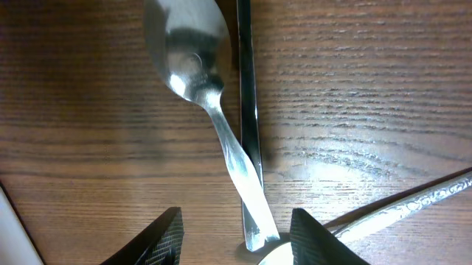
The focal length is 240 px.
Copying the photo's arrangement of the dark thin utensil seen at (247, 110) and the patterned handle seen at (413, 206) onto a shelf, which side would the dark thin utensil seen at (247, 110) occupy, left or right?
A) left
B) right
A) left
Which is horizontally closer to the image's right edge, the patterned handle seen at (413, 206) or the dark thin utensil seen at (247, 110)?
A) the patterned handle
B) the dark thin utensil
A) the patterned handle
